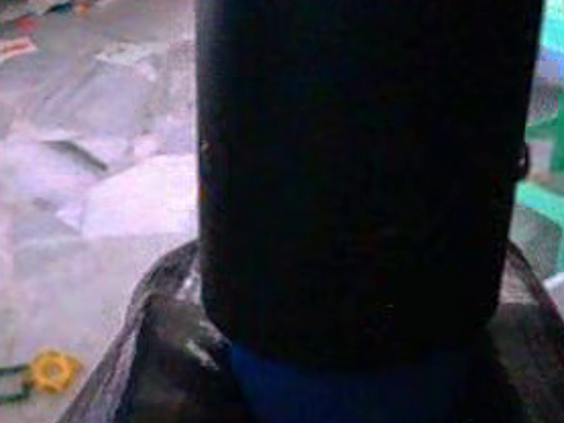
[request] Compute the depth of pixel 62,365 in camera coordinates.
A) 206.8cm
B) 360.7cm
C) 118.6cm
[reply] C) 118.6cm
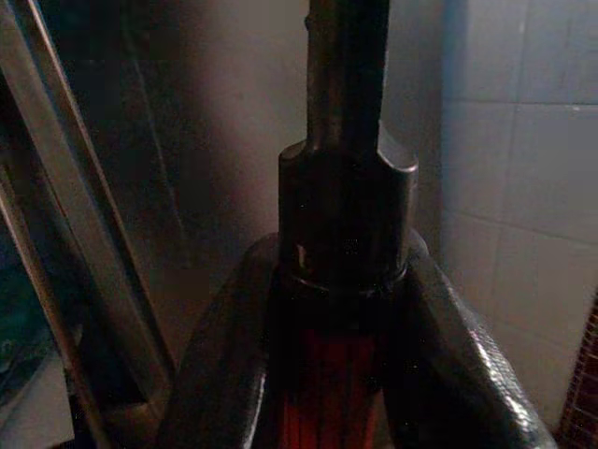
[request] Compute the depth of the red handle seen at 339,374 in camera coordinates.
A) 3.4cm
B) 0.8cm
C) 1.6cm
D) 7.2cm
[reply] D) 7.2cm
